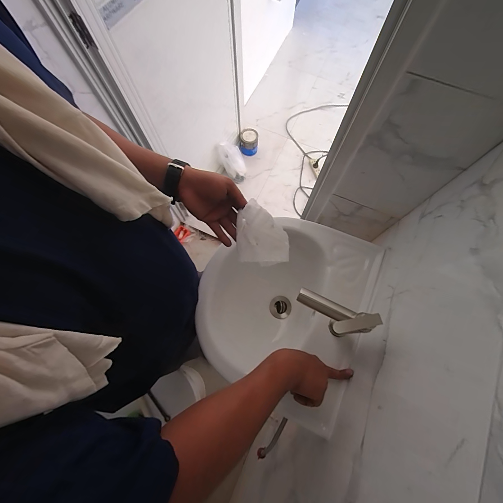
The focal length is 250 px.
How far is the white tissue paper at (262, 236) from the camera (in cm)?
43.8
